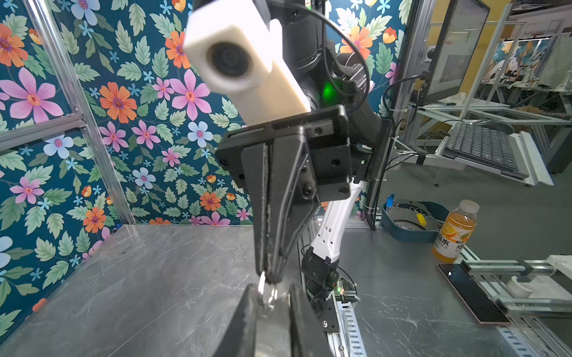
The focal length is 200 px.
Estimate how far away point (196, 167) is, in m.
0.762
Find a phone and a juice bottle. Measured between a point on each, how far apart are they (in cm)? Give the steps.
Phone: at (485, 311), depth ≈ 51.6 cm
Juice bottle: at (459, 225), depth ≈ 58.0 cm
Gap across the image ≈ 19.6 cm
Depth gap = 58.0 − 51.6 = 6.4 cm
Straight-line distance = √(gap across the image² + depth gap²) = √(19.6² + 6.4²) = 20.6 cm
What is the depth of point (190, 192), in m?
0.813
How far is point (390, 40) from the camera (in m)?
0.561
